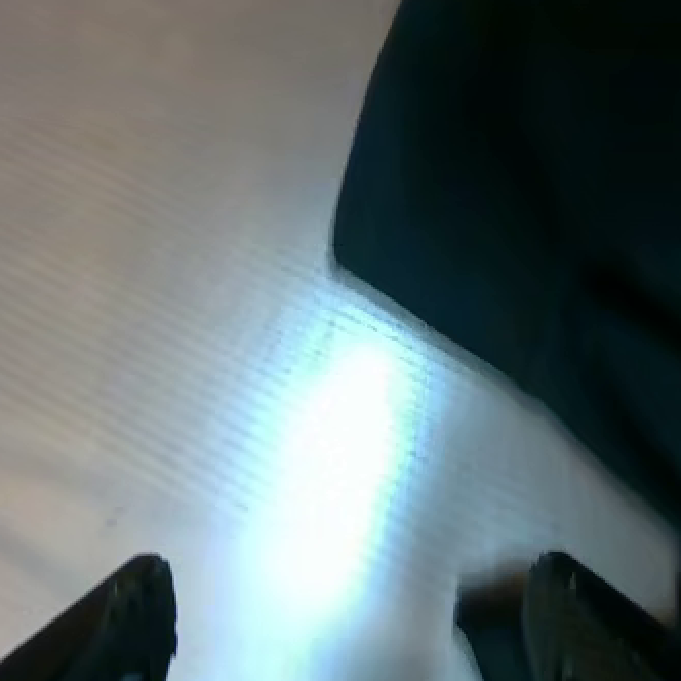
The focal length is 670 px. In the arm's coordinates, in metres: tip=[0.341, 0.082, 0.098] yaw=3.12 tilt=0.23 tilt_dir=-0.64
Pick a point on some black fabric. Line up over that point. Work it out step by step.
Black fabric: at (671, 199)
Spot straight below the gripper: (418, 349)
Gap right in the image ≈ 0.063 m
Gap up in the image ≈ 0.046 m
Image right, in the arm's axes = (cos(yaw), sin(yaw)) = (cos(3.12), sin(3.12)) = (-1.000, 0.022)
Image up, in the arm's axes = (-sin(yaw), cos(yaw)) = (-0.022, -1.000)
Move = gap right · image right + gap up · image up = 0.063 · (-1.000, 0.022) + 0.046 · (-0.022, -1.000) = (-0.064, -0.045) m
New position = tip + move = (0.341, 0.082) + (-0.064, -0.045) = (0.277, 0.037) m
Distance to move = √((-0.064)² + (-0.045)²) = 0.078 m
Lined up before moving (within 0.02 m)? 0.078 ≥ 0.02, so no
